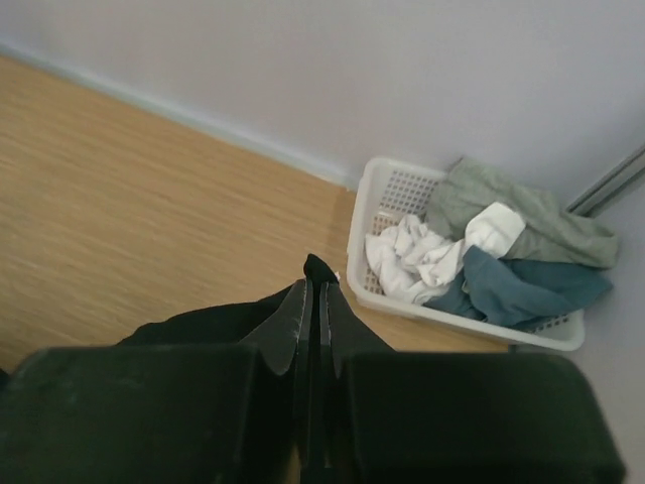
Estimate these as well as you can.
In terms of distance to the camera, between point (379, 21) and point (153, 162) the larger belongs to point (153, 162).
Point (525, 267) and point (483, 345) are 140 mm apart.
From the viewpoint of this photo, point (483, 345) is 628 mm away.
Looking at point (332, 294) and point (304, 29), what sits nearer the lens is point (332, 294).
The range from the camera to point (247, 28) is 591 mm.
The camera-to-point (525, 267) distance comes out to 615 mm.
